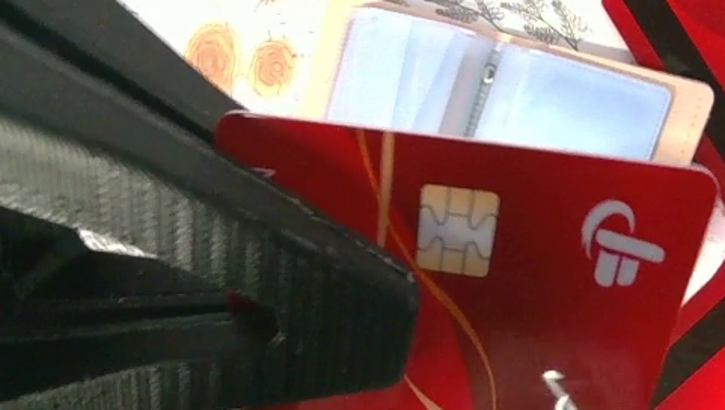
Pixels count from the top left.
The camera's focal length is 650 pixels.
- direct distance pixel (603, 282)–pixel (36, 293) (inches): 3.1
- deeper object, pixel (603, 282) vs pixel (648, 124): pixel (648, 124)
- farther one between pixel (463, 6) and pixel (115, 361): pixel (463, 6)
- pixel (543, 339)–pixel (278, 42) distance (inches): 10.0
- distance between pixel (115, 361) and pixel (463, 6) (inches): 8.1
